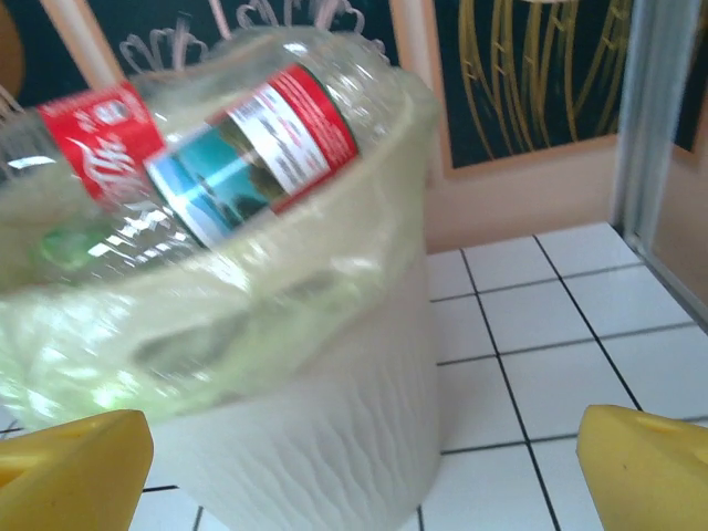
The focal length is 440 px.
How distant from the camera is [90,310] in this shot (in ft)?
0.487

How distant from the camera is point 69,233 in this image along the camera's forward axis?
0.694ft

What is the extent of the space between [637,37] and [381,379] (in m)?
0.486

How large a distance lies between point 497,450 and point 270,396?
0.254 m

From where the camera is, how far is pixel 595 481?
0.087 metres

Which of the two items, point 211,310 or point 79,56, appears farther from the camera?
point 79,56

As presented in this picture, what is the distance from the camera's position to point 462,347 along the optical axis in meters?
0.475

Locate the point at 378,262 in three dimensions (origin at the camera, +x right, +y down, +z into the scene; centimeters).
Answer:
(1.0, -0.3, 17.8)

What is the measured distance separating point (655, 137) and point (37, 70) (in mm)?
711

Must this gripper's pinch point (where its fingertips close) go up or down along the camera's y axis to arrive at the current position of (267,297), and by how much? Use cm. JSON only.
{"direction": "up", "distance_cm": 2.4}

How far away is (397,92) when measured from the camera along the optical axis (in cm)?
22.7

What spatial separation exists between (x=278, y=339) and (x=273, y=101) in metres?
0.112

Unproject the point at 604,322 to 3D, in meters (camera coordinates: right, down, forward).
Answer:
(0.263, 0.055, 0.456)

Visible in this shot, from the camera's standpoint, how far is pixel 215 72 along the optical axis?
0.810 feet

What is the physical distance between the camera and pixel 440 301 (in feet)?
1.769

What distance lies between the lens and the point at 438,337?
0.493m

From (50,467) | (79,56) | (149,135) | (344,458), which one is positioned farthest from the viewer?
(79,56)

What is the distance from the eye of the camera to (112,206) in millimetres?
214

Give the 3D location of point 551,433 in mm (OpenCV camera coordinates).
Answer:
(172, 141, 376)

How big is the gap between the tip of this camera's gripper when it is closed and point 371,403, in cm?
16.0

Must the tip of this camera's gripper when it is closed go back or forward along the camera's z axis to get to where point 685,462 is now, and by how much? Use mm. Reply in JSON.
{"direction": "back", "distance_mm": 28}

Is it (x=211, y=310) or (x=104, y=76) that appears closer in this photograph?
(x=211, y=310)

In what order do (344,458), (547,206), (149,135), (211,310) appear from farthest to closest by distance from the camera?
(547,206) → (344,458) → (149,135) → (211,310)

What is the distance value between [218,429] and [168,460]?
4.5 cm

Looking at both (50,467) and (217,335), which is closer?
(50,467)

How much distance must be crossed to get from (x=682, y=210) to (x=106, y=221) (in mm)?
579

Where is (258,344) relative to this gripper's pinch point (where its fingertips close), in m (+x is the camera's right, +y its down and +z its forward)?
(-0.040, -0.005, 0.079)
